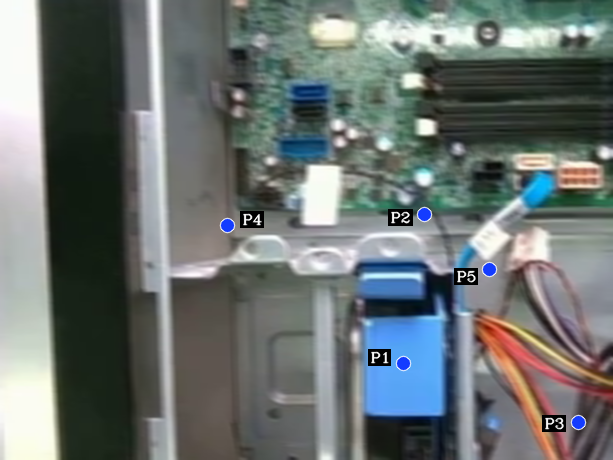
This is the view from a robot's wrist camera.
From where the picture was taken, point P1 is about 6.8 inches away.
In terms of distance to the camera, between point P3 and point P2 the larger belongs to point P2.
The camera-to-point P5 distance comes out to 12.4 inches.
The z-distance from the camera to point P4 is 12.7 inches.
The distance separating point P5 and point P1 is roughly 6.2 inches.
